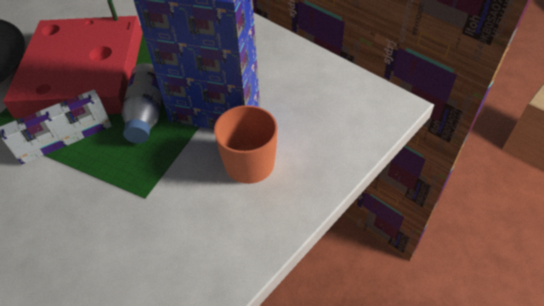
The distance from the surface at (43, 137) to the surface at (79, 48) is 16.2 centimeters.
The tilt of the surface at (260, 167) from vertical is 5°.
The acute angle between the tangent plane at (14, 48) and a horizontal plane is 18°.
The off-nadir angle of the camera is 39°.
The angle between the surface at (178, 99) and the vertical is 0°.
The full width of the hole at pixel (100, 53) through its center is 3.1 centimeters.
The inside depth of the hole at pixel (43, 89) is 0.8 centimeters.
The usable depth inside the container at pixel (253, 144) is 6.2 centimeters.
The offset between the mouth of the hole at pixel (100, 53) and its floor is 1.3 centimeters.
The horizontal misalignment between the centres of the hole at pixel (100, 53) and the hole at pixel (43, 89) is 9.3 centimeters.
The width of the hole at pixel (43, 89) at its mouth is 2.0 centimeters.
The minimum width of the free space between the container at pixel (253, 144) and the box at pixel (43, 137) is 15.9 centimeters.
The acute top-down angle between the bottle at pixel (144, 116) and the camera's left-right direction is 88°.
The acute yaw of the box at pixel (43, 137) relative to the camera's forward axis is 60°.
